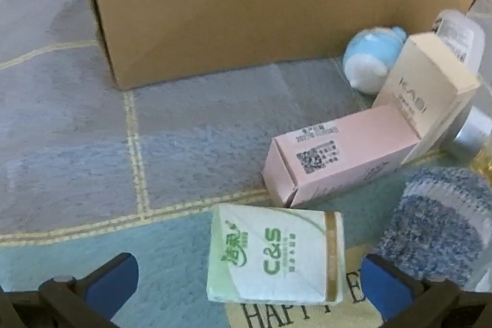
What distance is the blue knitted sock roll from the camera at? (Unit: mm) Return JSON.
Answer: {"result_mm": 152}
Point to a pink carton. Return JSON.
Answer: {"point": [337, 160]}
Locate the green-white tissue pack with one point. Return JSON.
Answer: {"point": [275, 260]}
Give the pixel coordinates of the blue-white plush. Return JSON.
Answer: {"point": [371, 57]}
